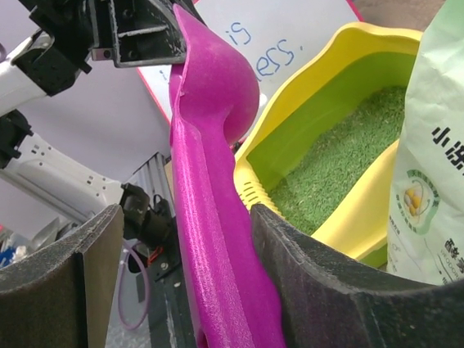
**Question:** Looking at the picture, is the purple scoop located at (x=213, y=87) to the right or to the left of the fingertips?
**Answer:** Right.

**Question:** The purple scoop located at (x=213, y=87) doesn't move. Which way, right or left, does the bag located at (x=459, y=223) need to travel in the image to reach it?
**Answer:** Left.

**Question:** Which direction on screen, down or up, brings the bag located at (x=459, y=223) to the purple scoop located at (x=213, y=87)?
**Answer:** Up.

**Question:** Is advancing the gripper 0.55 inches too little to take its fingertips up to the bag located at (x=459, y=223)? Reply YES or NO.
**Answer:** YES.

